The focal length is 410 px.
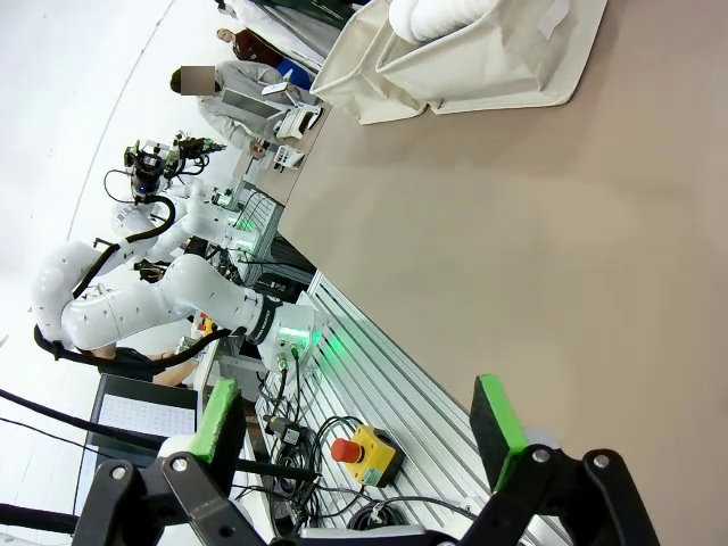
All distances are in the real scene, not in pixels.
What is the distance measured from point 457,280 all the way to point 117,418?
107.8 centimetres

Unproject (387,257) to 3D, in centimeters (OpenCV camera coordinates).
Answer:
(3.1, -3.5, 58.0)

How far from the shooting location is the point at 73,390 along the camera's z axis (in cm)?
317.7

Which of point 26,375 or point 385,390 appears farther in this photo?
point 26,375

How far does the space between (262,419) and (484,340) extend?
90.5 centimetres

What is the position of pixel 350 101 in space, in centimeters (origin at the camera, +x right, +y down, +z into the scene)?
(-2.8, -34.9, 74.7)

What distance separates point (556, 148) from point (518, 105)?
8.9cm

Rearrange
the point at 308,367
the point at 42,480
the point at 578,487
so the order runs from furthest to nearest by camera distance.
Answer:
the point at 42,480, the point at 308,367, the point at 578,487

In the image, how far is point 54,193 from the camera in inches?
157.39

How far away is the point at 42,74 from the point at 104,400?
5.104 meters

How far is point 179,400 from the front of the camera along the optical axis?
1210 millimetres

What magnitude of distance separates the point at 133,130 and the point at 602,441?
18.283 feet

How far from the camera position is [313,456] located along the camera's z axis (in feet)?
2.694

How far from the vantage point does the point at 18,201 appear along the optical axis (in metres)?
3.760

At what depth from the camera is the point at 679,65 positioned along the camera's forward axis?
0.835 feet

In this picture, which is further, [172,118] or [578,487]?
[172,118]

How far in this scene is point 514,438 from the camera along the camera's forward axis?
0.102 m

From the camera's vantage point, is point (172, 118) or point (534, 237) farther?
point (172, 118)

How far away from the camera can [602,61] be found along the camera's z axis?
1.111 feet

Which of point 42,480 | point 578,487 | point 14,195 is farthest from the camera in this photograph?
point 14,195

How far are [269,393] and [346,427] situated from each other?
41.2cm

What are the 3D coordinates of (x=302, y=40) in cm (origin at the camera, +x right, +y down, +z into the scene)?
(-29.7, -113.6, 169.5)

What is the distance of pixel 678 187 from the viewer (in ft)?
0.807
